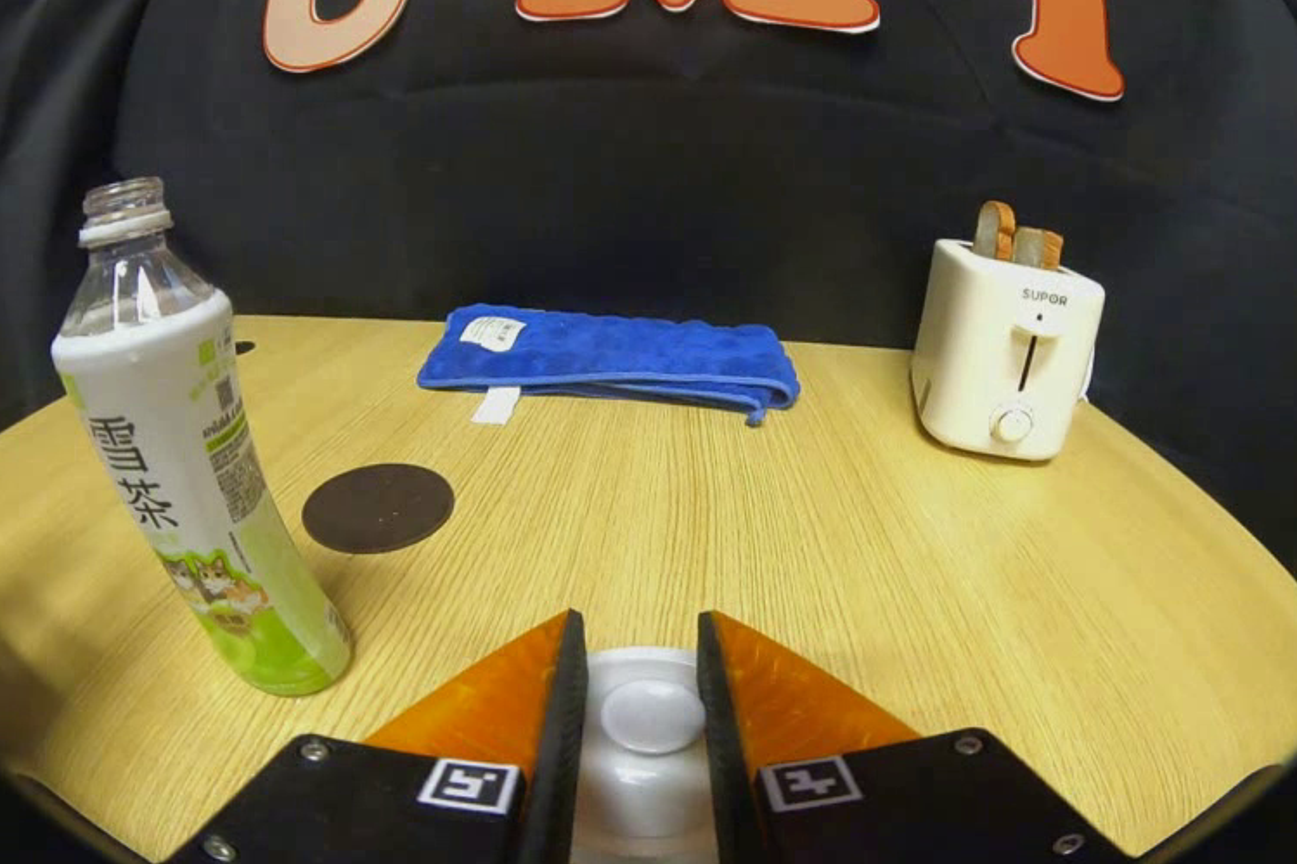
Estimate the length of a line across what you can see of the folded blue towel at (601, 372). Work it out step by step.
Real span ~ 36.5 cm
Endpoints: (426, 359), (799, 387)
Apparent span = sqrt((799 - 426)**2 + (387 - 359)**2) = 374 px
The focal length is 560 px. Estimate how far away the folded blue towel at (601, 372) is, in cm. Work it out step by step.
Distance = focal length * real span / apparent span = 560 * 36.5 / 374 = 54.7 cm
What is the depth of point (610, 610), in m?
0.246
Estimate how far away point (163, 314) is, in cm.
10.6
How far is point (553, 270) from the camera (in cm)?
65.7
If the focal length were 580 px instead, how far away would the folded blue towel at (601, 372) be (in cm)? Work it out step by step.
Distance = focal length * real span / apparent span = 580 * 36.5 / 374 = 56.6 cm
